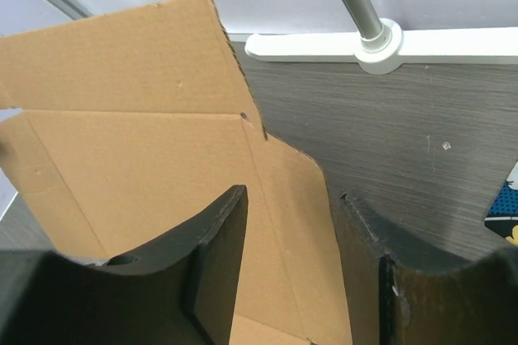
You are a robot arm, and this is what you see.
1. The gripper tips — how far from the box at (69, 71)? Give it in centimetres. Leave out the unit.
16.1
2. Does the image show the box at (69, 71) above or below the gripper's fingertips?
above
